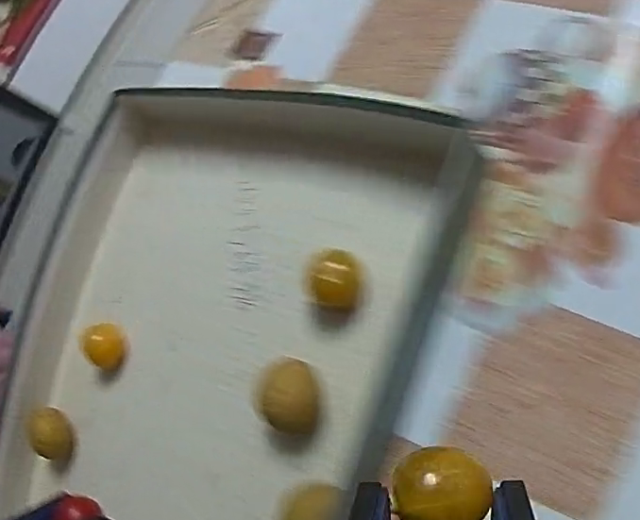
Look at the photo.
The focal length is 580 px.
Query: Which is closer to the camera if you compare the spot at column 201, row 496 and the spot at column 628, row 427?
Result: The spot at column 628, row 427
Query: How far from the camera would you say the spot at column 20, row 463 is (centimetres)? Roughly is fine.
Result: 29cm
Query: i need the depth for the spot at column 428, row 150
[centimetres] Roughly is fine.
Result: 23cm
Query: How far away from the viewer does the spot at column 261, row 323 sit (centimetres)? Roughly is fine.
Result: 24cm
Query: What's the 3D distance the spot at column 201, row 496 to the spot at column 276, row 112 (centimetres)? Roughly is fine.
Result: 17cm
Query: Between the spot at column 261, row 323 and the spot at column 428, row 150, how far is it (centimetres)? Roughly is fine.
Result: 10cm
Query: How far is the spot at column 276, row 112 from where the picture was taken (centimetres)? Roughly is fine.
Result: 26cm
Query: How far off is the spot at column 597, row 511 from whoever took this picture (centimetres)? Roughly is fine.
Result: 16cm
